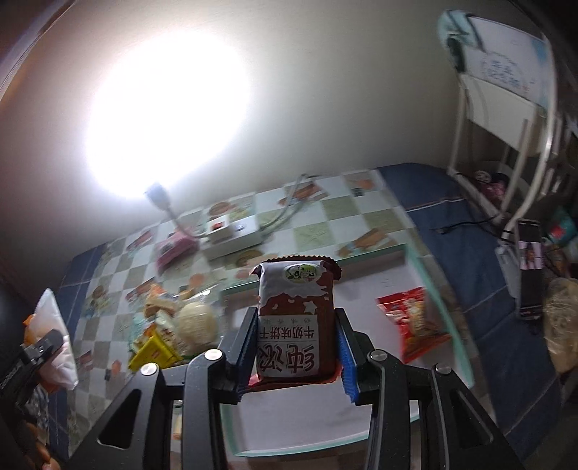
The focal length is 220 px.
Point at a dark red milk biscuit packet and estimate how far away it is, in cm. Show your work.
Pixel: (294, 321)
Edge pixels: (257, 321), (335, 319)
Apparent span = √((335 - 257)² + (321 - 319)²) = 78 px
Physical span ≈ 3.7 cm
Distance from the camera = focal length · physical span / apparent span = 220 · 3.7 / 78 = 10.4 cm
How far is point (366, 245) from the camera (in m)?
0.35
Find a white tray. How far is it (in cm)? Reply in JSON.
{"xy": [325, 415], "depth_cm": 20.8}
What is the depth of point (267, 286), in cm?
10.9
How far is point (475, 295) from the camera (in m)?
0.26
